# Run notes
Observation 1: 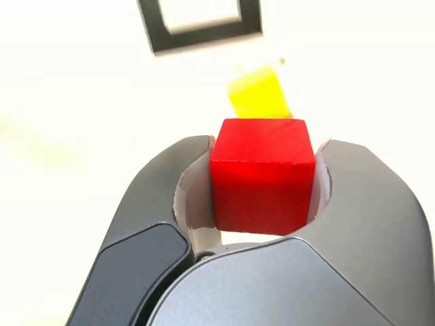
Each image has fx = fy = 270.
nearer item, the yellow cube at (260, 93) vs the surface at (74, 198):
yellow cube at (260, 93)
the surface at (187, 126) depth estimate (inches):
11
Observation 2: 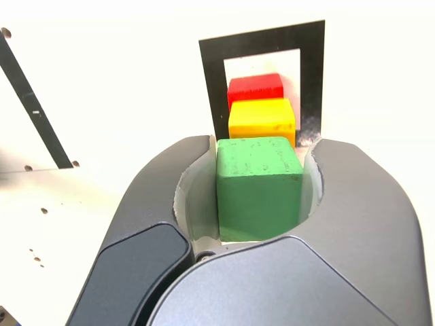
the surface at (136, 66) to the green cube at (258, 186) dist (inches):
7
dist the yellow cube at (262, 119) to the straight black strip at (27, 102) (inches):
9
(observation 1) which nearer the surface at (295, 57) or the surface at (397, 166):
surface at (295, 57)
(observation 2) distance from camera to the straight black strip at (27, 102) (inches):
10
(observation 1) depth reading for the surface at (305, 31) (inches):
9
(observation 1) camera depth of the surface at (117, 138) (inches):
11
